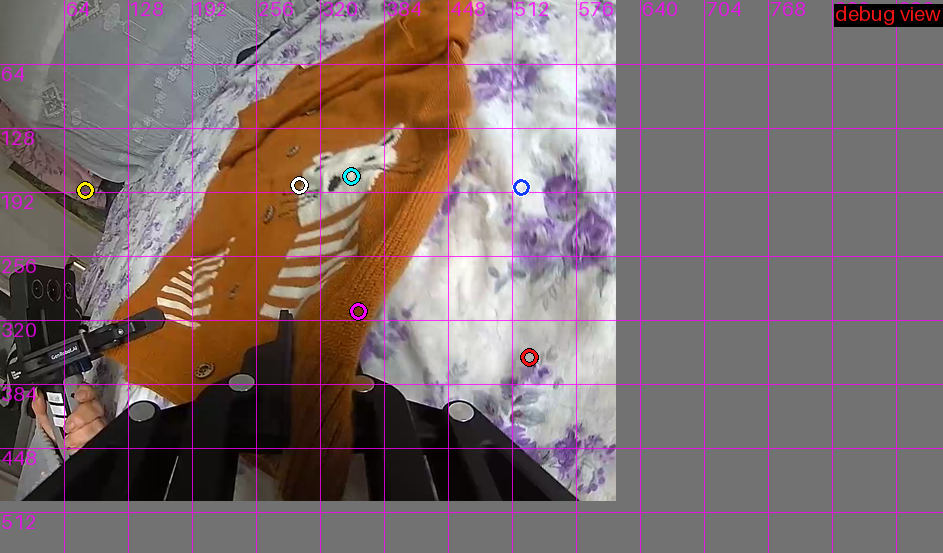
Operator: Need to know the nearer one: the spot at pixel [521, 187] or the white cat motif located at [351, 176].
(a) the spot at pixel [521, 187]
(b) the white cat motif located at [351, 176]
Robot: a
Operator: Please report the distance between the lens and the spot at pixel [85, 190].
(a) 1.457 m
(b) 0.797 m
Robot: a
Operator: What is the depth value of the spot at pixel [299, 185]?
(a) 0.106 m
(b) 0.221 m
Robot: b
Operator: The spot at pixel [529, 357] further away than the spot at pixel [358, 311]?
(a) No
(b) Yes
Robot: a
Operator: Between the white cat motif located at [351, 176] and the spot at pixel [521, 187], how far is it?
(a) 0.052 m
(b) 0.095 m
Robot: b
